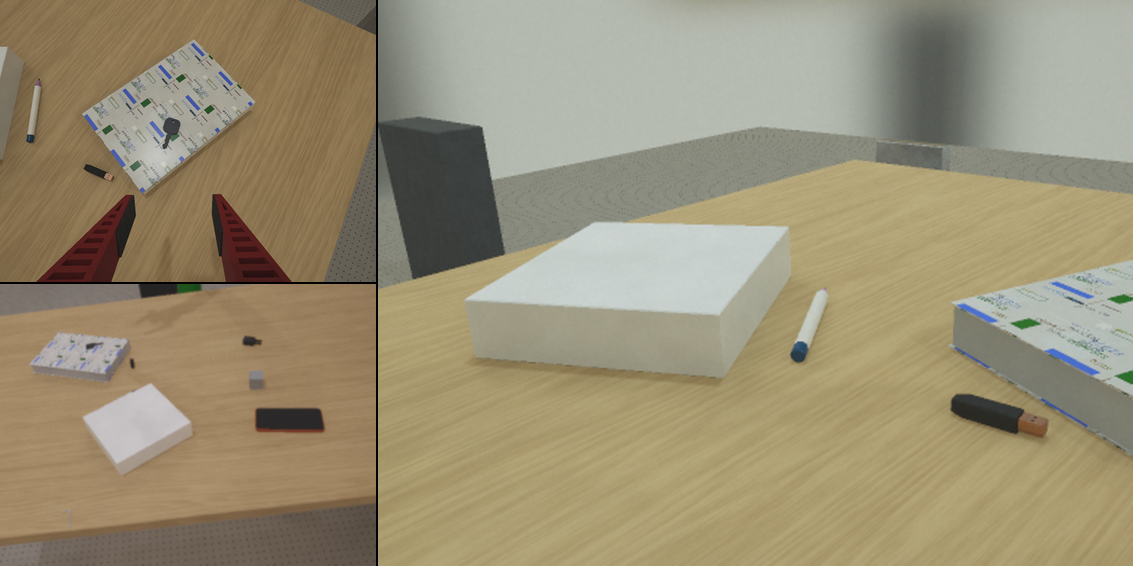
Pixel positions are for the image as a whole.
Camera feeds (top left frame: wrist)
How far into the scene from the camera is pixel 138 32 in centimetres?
42.8

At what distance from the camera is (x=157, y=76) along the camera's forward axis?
1.213 feet

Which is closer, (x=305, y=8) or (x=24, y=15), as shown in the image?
(x=24, y=15)

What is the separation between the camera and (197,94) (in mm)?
363

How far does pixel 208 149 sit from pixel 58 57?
1.046 ft

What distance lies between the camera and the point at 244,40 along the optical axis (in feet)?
1.420

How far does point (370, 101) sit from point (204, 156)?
1.065 ft

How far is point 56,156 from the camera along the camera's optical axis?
0.355 m

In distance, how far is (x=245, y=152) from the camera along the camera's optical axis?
1.213 feet

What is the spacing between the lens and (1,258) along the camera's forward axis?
0.312 metres

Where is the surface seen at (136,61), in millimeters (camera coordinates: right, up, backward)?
(-95, 145, -410)

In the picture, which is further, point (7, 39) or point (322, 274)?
point (7, 39)

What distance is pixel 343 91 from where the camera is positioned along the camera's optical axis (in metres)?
0.410

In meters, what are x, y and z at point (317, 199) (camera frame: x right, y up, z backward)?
(0.205, -0.092, -0.353)

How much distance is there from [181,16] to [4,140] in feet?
1.251

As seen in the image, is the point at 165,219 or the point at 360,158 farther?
the point at 360,158

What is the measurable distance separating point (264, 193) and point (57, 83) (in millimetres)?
397
